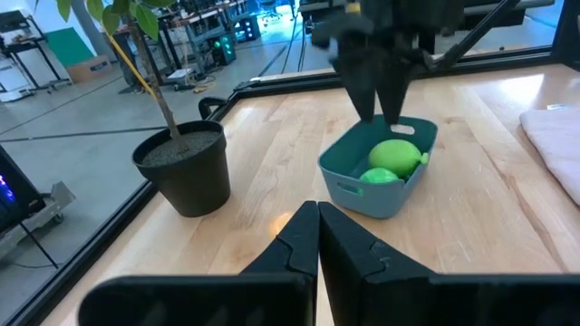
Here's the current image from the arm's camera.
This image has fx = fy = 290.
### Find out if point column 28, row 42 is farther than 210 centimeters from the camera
Yes

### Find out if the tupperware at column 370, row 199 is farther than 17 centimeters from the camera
Yes

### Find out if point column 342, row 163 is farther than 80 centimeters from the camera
No

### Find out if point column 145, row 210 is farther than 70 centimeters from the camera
No

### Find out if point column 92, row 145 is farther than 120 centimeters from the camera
Yes

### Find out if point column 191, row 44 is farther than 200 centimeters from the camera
Yes

